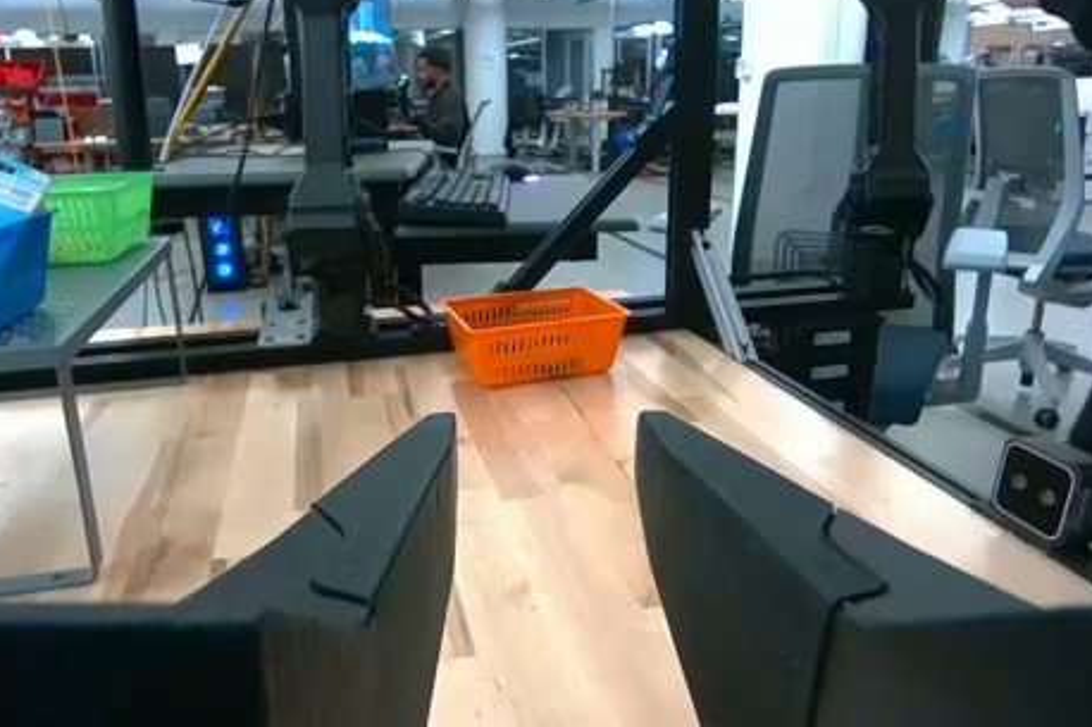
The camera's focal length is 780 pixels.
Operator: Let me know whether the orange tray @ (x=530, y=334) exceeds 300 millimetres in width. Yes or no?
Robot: no
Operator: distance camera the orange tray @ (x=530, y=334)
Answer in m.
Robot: about 0.664 metres
